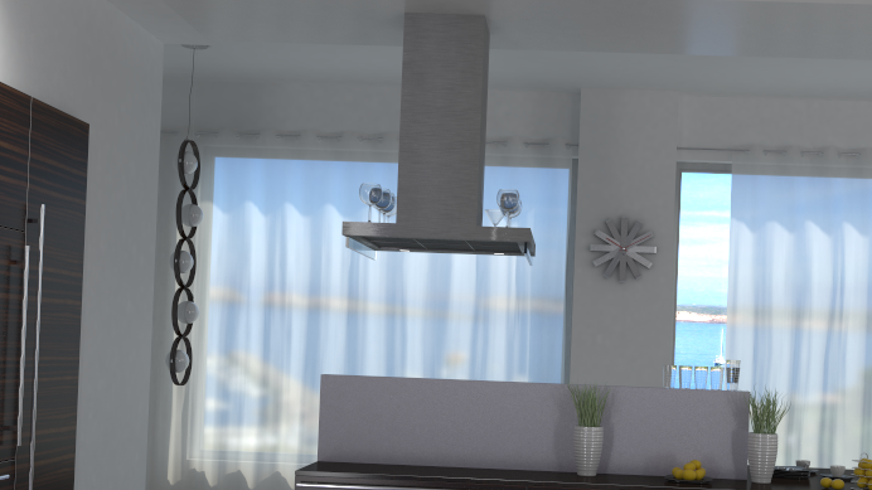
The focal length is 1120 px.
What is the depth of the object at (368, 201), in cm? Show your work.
Edge pixels: (370, 183), (369, 222)
Physical size ~ 21.1 cm
Apparent size = sqrt((370 - 369)**2 + (222 - 183)**2) = 39 px
Distance from the camera = focal length * physical size / apparent size = 1120 * 21.1 / 39 = 605.9 cm
